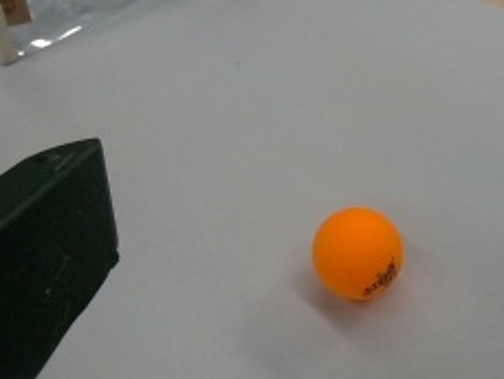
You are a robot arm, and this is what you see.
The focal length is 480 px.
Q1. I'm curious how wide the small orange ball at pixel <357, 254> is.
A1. Around 3.9 cm

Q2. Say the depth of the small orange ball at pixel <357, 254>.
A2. Around 19.5 cm

